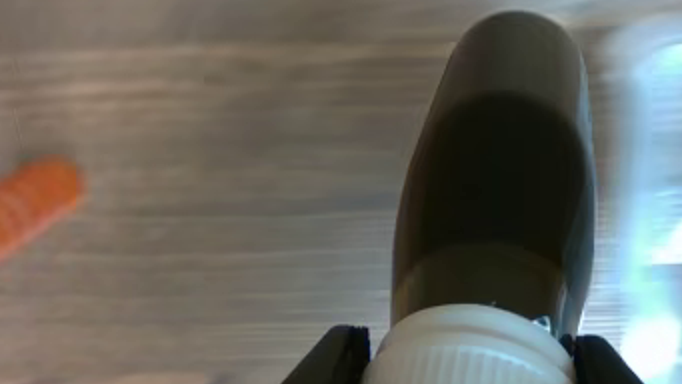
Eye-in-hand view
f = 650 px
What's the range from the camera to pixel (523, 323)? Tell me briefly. Estimated at 8.0 cm.
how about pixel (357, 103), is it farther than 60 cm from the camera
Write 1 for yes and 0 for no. 0
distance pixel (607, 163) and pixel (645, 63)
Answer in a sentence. It's about 4.6 cm.
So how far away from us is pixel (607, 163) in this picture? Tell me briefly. Depth: 26.5 cm.
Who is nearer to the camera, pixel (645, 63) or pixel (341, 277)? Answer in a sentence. Pixel (645, 63) is nearer the lens.
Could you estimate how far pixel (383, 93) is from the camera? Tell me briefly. Approximately 27.1 cm.
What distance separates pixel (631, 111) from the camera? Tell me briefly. 25.4 cm, roughly.
